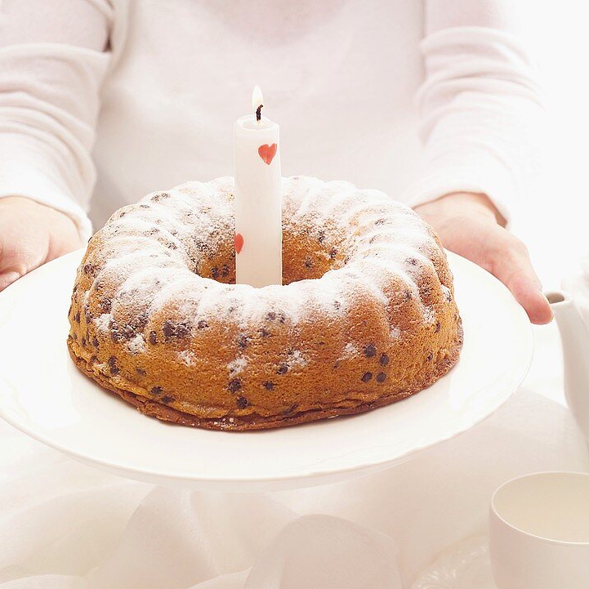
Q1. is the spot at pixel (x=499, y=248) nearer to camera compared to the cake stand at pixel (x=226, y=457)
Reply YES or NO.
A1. NO

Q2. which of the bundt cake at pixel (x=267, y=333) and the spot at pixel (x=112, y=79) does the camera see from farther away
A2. the spot at pixel (x=112, y=79)

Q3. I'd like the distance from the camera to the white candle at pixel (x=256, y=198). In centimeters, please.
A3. 79.9 cm

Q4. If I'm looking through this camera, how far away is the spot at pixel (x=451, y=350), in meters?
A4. 0.798 m

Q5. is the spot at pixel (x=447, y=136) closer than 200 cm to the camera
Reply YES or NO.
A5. YES

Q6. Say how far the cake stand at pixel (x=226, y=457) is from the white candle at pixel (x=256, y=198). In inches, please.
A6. 6.7 in

